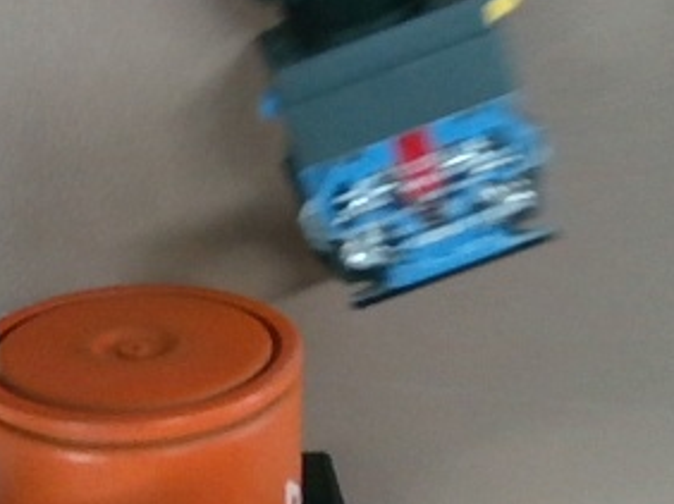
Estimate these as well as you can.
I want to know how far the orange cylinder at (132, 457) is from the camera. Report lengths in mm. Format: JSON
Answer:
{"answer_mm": 108}
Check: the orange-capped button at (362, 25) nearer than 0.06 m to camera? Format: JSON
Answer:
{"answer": false}
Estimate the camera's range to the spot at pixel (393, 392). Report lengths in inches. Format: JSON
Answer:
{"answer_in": 7.2}
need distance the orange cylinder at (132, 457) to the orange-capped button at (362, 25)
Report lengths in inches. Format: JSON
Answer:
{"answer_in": 2.6}
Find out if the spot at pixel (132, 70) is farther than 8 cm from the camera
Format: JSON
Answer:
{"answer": true}
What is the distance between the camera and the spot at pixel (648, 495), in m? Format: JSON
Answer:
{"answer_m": 0.202}
